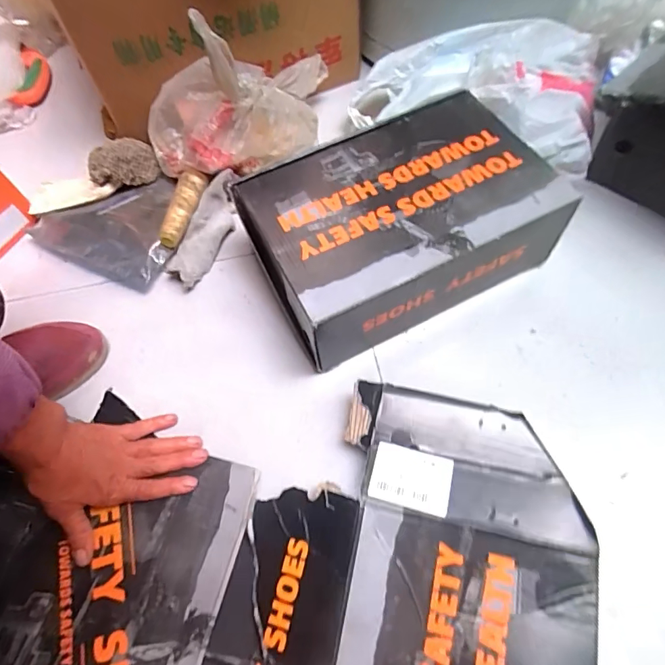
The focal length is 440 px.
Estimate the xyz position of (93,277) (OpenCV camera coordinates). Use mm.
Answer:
(-316, -73, 588)

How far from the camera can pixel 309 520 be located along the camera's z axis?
0.422 meters

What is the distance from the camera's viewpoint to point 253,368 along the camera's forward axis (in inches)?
20.50

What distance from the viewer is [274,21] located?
24.62 inches

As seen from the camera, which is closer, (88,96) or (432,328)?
(432,328)

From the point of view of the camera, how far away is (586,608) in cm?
35.6

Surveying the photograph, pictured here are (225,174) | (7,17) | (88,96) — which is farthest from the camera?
(88,96)

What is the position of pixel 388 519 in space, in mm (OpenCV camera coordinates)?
(50, 166, 396)

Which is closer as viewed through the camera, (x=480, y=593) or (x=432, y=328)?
(x=480, y=593)

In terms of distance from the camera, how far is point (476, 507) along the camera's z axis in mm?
393

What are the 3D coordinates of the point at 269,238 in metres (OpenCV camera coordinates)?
(-0.065, -0.096, 0.455)

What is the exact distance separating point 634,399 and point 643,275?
18.6cm

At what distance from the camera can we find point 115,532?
1.434 ft

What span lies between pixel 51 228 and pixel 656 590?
0.812 metres

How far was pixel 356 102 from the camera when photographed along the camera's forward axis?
2.304 feet

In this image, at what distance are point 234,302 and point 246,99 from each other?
284 millimetres

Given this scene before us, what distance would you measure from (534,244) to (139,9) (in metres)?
0.552

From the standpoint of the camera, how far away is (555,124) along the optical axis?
56.3cm

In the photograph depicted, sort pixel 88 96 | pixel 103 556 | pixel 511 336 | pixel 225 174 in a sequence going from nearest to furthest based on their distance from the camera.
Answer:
1. pixel 103 556
2. pixel 511 336
3. pixel 225 174
4. pixel 88 96

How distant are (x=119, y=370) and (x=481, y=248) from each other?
0.427 meters

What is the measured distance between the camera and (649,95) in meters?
0.529

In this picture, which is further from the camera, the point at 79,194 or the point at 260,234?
the point at 79,194

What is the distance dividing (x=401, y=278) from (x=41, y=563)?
0.436 metres
